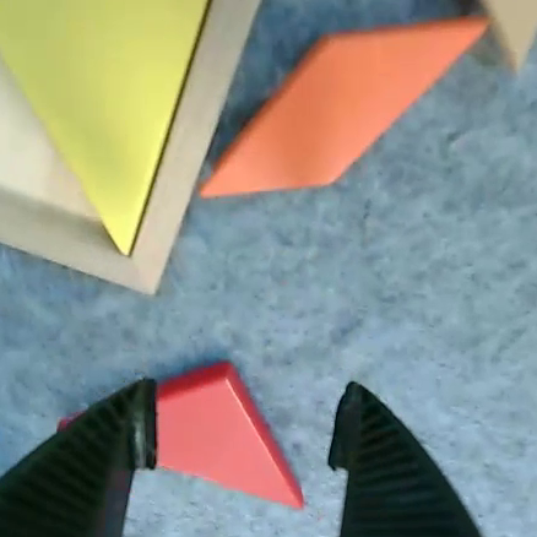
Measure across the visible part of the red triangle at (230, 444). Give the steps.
Actual size ≈ 3.6 cm
Edges: (180, 472), (266, 425)
Apparent size = √((266 − 180)² + (472 − 425)²) = 98 px
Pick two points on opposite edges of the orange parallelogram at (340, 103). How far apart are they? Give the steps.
Actual size ≈ 2.6 cm
Edges: (299, 62), (375, 139)
Apparent size = √((375 − 299)² + (139 − 62)²) = 108 px
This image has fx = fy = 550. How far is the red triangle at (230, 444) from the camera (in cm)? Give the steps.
Distance from the camera = focal length × actual size / apparent size = 550 × 3.6 / 98 = 20.2 cm
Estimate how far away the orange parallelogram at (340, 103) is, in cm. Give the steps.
Distance from the camera = focal length × actual size / apparent size = 550 × 2.6 / 108 = 13.2 cm
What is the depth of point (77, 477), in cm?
9.4
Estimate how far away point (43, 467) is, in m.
0.094
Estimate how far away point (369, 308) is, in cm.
16.8
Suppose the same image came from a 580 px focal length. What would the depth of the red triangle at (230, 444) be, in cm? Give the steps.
Distance from the camera = focal length × actual size / apparent size = 580 × 3.6 / 98 = 21.3 cm
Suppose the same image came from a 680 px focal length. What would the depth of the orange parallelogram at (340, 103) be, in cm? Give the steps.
Distance from the camera = focal length × actual size / apparent size = 680 × 2.6 / 108 = 16.4 cm
